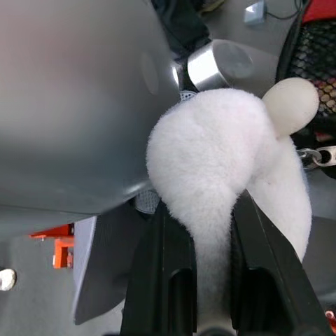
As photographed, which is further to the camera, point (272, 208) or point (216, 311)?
point (272, 208)

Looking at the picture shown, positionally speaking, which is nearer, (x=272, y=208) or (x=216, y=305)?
(x=216, y=305)

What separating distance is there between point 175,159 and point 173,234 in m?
0.019

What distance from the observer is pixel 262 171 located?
92 millimetres

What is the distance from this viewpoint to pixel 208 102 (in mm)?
78

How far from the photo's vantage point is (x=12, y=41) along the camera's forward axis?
76 millimetres

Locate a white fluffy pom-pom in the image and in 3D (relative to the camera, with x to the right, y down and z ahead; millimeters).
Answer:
[214, 160], at (12, -2, 71)

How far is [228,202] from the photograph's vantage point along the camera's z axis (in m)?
0.069

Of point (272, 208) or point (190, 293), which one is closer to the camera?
point (190, 293)

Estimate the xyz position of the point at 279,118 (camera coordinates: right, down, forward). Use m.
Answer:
(0.038, -0.017, 0.094)

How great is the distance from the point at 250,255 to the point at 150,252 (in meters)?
0.023

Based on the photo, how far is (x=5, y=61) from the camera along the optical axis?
0.246ft

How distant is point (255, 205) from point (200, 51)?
0.952ft

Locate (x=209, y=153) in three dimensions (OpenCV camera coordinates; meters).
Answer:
(0.011, -0.004, 0.071)

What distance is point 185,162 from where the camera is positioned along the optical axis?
0.071m

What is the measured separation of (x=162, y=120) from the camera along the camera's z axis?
0.261 feet

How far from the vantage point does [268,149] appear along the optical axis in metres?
0.090
